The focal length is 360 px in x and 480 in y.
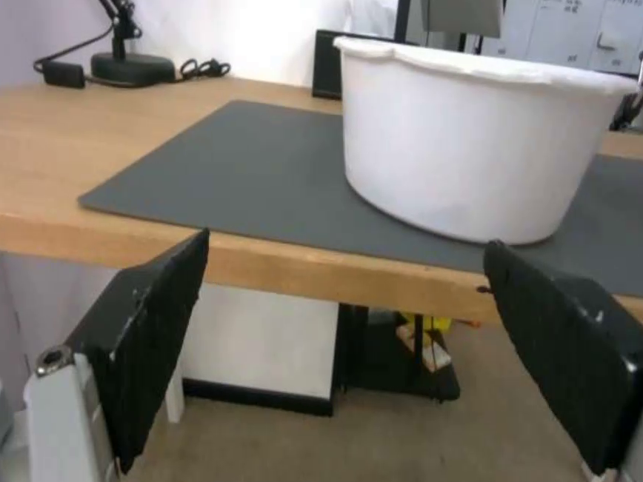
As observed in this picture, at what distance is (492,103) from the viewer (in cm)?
23.4

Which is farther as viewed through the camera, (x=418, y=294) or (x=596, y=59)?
(x=596, y=59)

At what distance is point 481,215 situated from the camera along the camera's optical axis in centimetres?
27.5

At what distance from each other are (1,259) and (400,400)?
1286 millimetres

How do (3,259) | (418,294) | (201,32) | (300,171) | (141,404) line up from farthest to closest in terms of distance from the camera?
(3,259) → (201,32) → (300,171) → (418,294) → (141,404)

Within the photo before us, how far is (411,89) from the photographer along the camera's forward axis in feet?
0.805

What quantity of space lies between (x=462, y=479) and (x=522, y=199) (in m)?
0.982

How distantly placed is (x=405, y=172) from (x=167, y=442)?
1.051 m

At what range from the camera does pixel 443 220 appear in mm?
280

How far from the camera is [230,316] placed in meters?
1.079

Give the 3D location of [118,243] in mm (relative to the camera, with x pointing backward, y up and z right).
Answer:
(-267, -1, -152)

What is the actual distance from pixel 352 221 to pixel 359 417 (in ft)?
3.203

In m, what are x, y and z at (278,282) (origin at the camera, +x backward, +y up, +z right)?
(-0.269, -0.023, -0.032)

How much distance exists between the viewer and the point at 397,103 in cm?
25.4

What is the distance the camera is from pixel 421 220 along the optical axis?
28.5cm

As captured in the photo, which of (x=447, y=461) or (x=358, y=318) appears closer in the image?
(x=447, y=461)

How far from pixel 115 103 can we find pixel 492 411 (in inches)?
51.33

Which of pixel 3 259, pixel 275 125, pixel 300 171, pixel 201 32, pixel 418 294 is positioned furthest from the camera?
pixel 3 259

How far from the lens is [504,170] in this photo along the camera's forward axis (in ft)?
0.844

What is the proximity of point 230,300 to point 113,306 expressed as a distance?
1.008m

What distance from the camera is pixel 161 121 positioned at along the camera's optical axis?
1.576ft

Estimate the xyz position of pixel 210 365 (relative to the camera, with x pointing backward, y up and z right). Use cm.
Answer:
(-114.2, -30.0, -35.8)

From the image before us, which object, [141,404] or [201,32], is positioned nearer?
[141,404]
